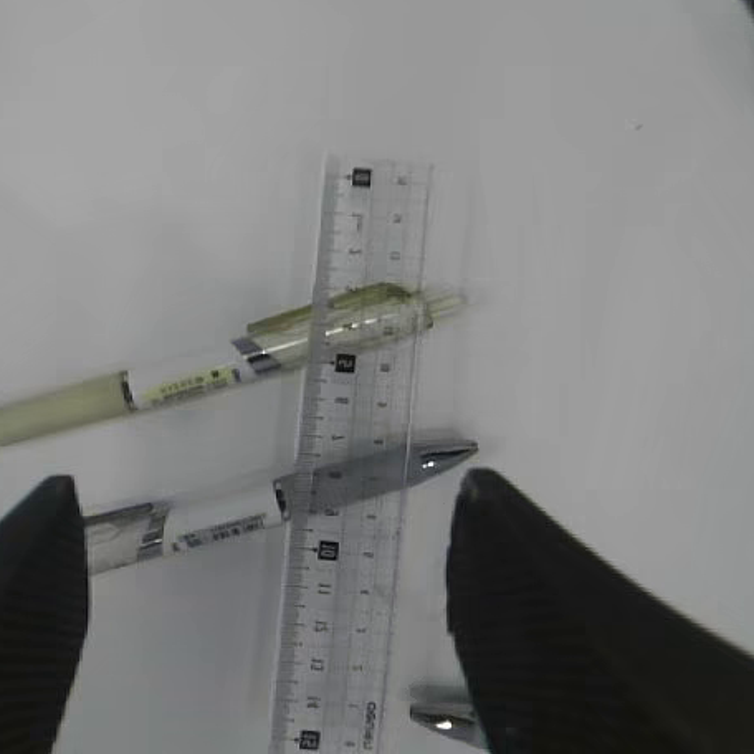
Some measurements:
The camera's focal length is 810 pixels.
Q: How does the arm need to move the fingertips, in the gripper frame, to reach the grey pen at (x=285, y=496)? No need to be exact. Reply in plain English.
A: The displacement from the fingertips to the grey pen at (x=285, y=496) in the end-effector frame is 7 mm to the right, 61 mm down and 82 mm forward.
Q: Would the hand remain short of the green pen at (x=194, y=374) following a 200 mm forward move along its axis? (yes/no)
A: No.
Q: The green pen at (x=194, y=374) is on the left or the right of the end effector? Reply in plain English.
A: To reach the green pen at (x=194, y=374), the hand has to go left.
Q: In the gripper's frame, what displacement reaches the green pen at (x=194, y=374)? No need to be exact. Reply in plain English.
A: The TCP reaches the green pen at (x=194, y=374) after a tool-frame translation of 17 mm to the left, 30 mm down and 96 mm forward.
